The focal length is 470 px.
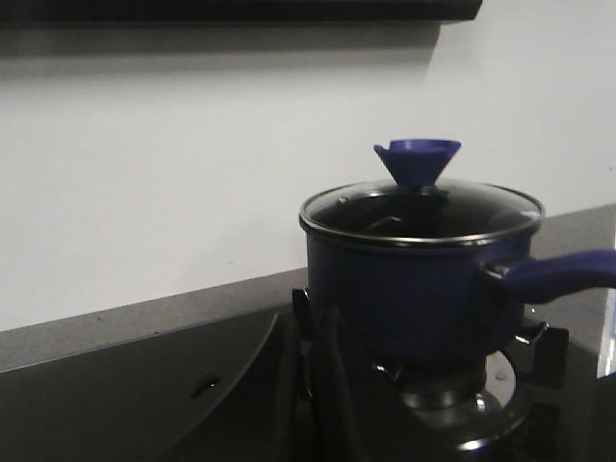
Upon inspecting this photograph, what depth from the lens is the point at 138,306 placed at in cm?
54.8

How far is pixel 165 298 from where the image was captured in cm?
56.3

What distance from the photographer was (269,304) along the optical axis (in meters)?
0.534

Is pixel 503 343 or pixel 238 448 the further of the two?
pixel 503 343

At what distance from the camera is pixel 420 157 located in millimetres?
317

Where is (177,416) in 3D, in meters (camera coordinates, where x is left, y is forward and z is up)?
(0.101, 0.367, -0.157)

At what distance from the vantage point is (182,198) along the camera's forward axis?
0.544m

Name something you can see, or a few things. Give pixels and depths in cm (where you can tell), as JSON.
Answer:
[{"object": "long blue handle", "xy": [558, 271], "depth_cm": 24.9}, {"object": "blue cone knob", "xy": [417, 162], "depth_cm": 32.1}, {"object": "glass lid", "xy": [423, 213]}, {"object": "pot", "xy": [404, 288], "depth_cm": 28.3}]

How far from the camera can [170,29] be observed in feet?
1.619

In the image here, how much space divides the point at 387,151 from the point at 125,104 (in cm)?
30.5

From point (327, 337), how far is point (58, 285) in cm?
50.6

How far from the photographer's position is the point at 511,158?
2.329 feet

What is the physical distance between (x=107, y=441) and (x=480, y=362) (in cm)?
27.3

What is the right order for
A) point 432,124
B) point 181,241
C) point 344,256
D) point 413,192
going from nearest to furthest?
point 344,256, point 413,192, point 181,241, point 432,124

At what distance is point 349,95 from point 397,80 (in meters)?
0.069

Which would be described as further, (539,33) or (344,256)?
(539,33)

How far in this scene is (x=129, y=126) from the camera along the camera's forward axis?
0.502 m

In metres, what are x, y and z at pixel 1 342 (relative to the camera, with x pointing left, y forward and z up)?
(0.315, 0.490, -0.133)
